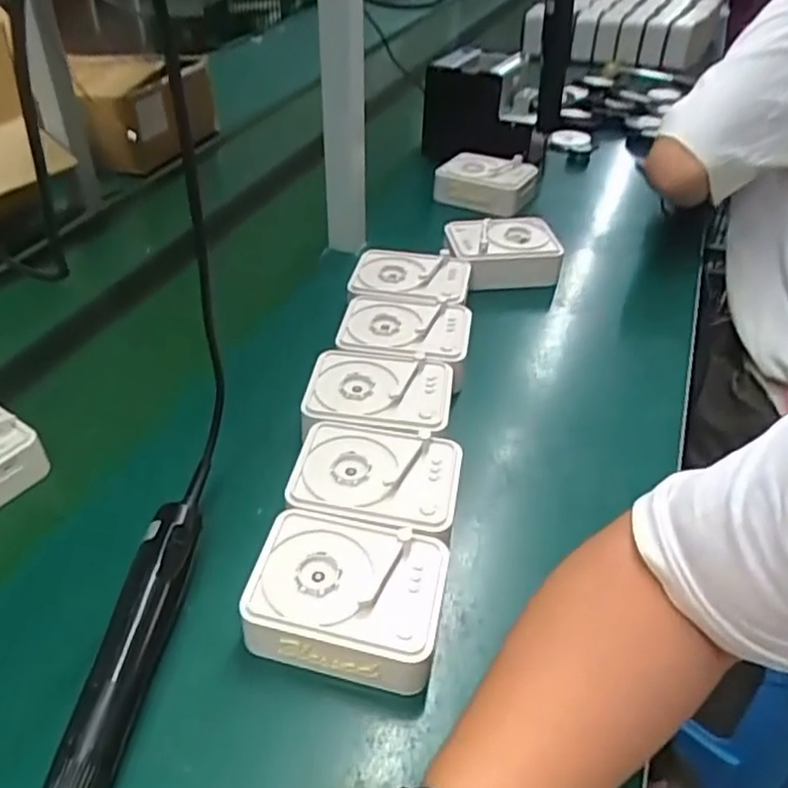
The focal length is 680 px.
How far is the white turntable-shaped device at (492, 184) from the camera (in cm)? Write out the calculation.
Edge pixels: (434, 180), (537, 186)
Real size ≈ 14.9 cm
Apparent size = sqrt((537 - 434)^2 + (186 - 180)^2) = 103 px
Distance = focal length * real size / apparent size = 680 * 14.9 / 103 = 98.4 cm
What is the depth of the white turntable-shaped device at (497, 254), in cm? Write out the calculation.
Edge pixels: (453, 256), (564, 249)
Real size ≈ 13.4 cm
Apparent size = sqrt((564 - 453)^2 + (256 - 249)^2) = 111 px
Distance = focal length * real size / apparent size = 680 * 13.4 / 111 = 82.1 cm
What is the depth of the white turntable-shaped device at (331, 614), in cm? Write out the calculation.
Edge pixels: (251, 573), (440, 619)
Real size ≈ 13.4 cm
Apparent size = sqrt((440 - 251)^2 + (619 - 573)^2) = 195 px
Distance = focal length * real size / apparent size = 680 * 13.4 / 195 = 46.7 cm
